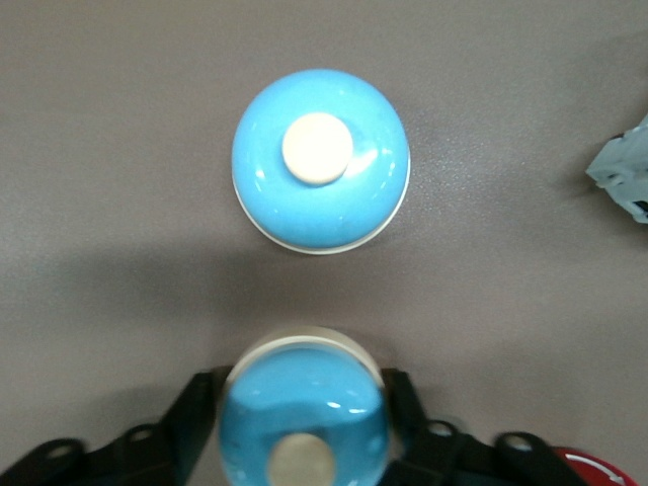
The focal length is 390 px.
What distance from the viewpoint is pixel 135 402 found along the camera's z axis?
150 mm

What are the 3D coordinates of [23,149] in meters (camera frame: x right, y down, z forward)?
(-0.115, -0.036, 0.147)

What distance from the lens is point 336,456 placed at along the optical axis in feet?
0.395

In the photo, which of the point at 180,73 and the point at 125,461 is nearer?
the point at 125,461

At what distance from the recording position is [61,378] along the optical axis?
0.150 meters

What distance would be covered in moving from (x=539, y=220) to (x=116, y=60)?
17.0cm

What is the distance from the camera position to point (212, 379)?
0.150 meters

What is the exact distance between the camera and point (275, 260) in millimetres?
148

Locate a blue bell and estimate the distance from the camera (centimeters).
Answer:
[304, 421], 12.0 centimeters

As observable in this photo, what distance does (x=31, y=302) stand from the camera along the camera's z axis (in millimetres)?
149

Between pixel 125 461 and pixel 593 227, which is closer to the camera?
pixel 125 461

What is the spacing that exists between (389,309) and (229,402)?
0.065 metres

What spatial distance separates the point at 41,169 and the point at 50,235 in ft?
0.083

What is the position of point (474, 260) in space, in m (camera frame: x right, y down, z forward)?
(0.056, 0.006, 0.148)

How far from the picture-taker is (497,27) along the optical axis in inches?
5.68

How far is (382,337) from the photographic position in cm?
14.9

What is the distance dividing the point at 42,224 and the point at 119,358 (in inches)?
2.34

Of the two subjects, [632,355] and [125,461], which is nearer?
[125,461]
